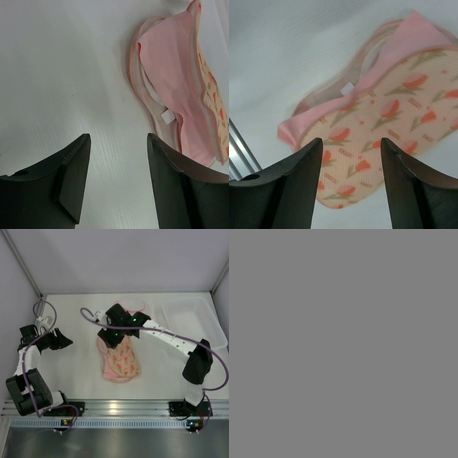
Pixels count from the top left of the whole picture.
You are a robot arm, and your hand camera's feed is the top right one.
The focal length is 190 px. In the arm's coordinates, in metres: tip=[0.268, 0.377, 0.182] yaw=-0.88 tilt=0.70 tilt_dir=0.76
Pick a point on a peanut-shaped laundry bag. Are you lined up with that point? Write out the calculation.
Peanut-shaped laundry bag: pixel (403, 124)
Spot straight below the gripper: (356, 117)
Offset right in the picture ≈ 0.066 m
Offset up in the picture ≈ -0.010 m
Picture right, in the arm's axes = (cos(yaw), sin(yaw)) = (cos(-0.88), sin(-0.88)) = (0.637, -0.771)
Picture up, in the arm's axes = (-sin(yaw), cos(yaw)) = (0.771, 0.637)
Move = offset right × picture right + offset up × picture up = 0.066 × (0.637, -0.771) + (-0.010) × (0.771, 0.637) = (0.034, -0.057) m
Target = tip + move = (0.268, 0.377) + (0.034, -0.057) = (0.302, 0.320) m
Length of the move = √(0.034² + (-0.057)²) = 0.066 m
Lined up (within 0.02 m)? 0.066 ≥ 0.02, so no
